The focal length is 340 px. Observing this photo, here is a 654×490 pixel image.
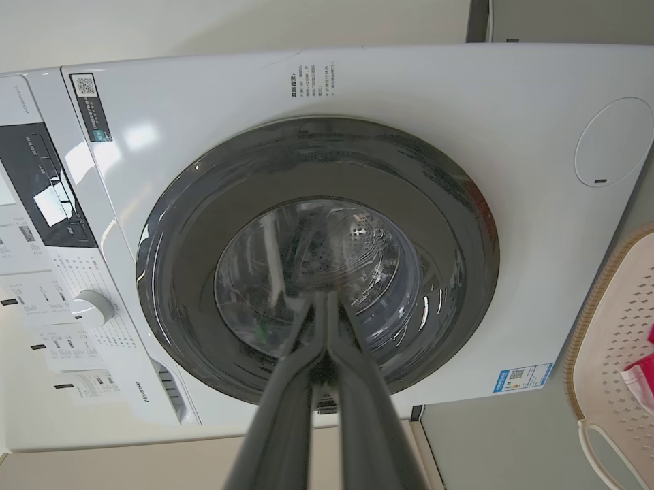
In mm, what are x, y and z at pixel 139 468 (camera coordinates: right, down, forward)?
(-819, 977, 1355)

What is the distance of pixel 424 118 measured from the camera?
40.9 centimetres

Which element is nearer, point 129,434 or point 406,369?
point 406,369

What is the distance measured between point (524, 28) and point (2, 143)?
0.96 meters

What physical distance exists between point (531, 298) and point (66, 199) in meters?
0.71

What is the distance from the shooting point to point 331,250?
52.7 cm

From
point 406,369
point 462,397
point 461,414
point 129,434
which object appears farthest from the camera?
point 129,434

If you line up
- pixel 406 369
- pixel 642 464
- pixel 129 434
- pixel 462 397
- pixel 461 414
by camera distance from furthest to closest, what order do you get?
pixel 129 434
pixel 461 414
pixel 462 397
pixel 406 369
pixel 642 464

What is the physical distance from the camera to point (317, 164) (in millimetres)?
390

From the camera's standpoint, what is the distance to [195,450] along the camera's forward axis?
1427 mm

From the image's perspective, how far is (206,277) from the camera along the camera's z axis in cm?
45.3

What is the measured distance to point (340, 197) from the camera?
0.42 m

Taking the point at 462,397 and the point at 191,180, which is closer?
the point at 191,180

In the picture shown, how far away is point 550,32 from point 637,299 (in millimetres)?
548

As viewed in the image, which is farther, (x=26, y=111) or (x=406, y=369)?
(x=406, y=369)

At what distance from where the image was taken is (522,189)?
0.46 metres

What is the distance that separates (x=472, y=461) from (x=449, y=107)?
1.23m

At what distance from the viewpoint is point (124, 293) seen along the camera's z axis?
1.647 feet

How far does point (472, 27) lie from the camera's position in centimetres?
90.9

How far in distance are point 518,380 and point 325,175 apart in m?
0.60

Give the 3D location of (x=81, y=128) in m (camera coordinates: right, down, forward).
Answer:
(-0.290, -0.138, 0.396)

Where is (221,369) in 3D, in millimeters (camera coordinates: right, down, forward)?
(-173, 204, 529)

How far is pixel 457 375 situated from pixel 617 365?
255 mm
